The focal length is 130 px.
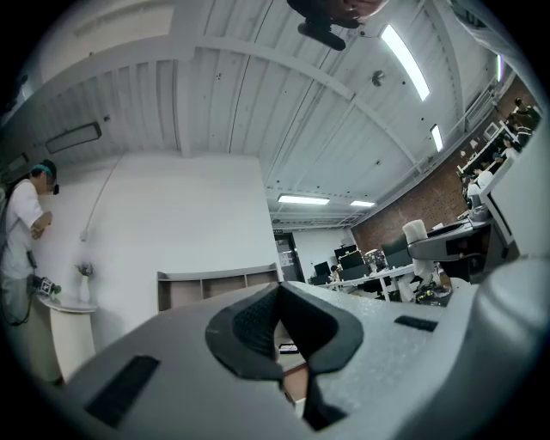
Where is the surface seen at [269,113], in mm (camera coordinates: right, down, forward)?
(-87, -1325, 1381)

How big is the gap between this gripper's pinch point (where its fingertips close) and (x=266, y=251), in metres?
1.12

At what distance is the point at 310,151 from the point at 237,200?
153.6cm

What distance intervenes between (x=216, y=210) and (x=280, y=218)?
2546 millimetres

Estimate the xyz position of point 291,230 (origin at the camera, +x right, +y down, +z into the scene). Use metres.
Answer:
(0.586, 0.488, 4.893)

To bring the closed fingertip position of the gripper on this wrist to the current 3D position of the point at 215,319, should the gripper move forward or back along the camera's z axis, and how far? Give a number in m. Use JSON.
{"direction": "back", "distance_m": 0.056}

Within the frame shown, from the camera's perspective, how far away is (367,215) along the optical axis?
5097 millimetres

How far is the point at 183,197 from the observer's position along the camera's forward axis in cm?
114.9

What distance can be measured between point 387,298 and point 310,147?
3.01 metres

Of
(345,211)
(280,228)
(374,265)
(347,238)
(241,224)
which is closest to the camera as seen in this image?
(241,224)

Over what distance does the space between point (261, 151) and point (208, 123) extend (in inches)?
33.77

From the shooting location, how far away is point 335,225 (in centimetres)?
526.4

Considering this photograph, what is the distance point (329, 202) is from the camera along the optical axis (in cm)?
349.6

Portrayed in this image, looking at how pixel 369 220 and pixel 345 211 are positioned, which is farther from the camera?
pixel 369 220

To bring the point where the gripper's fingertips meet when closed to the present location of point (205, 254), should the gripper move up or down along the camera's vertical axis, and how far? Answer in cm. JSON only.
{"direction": "down", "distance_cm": 25.5}

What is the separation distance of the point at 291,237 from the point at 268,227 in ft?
11.81

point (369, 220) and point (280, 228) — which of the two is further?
point (369, 220)

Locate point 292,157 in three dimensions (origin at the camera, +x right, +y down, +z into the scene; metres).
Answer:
(0.279, -1.032, 2.101)

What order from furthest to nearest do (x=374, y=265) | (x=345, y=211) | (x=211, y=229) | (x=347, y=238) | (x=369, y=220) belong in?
(x=347, y=238) → (x=369, y=220) → (x=345, y=211) → (x=374, y=265) → (x=211, y=229)

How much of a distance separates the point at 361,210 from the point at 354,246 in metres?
1.50

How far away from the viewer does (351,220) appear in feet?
17.89

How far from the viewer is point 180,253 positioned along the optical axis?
913 millimetres

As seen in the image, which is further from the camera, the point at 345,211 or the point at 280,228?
the point at 345,211

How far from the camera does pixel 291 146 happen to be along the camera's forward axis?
1902 millimetres

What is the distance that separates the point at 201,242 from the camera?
1.02m

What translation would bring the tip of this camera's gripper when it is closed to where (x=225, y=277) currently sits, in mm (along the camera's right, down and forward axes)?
(-373, 374, 746)

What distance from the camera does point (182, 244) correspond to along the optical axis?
0.95 m
